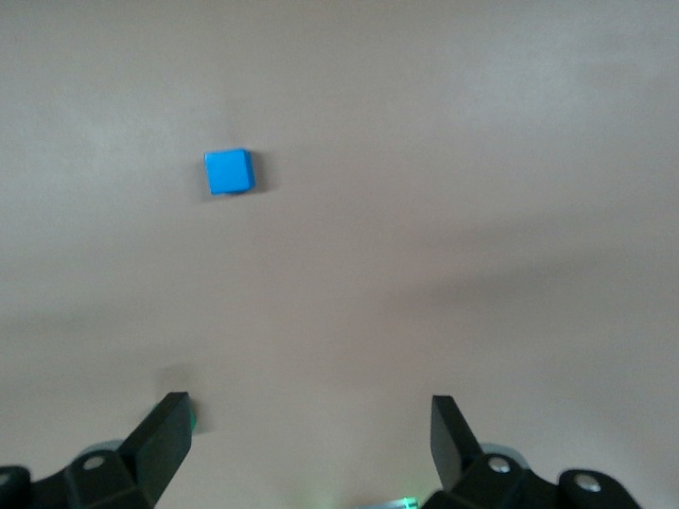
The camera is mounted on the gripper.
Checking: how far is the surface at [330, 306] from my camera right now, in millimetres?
588 mm
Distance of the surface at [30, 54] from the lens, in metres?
0.492 m
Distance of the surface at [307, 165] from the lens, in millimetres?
543 mm
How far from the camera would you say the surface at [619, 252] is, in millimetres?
598 mm
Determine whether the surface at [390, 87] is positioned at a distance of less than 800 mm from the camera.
Yes
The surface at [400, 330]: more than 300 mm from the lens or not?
Yes
